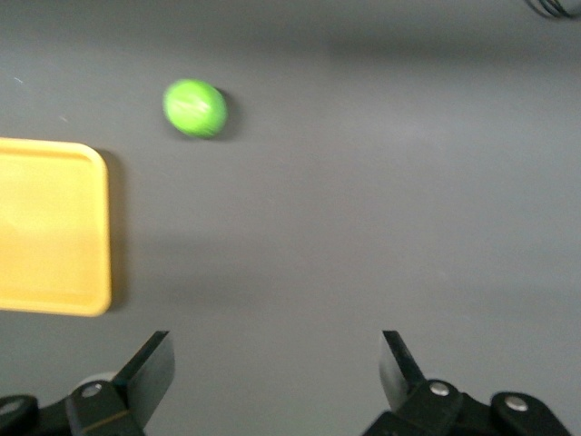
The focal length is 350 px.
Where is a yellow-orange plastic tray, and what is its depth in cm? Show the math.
Pixel: (55, 265)
Endpoints: (55, 142), (55, 312)
Apparent size = 312 − 142 = 170 px
True size ≈ 26.8 cm
Depth = focal length × true size / apparent size = 350 × 26.8 / 170 = 55.2 cm
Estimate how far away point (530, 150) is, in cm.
51.5
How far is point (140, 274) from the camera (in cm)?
56.4
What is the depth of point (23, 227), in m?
0.549
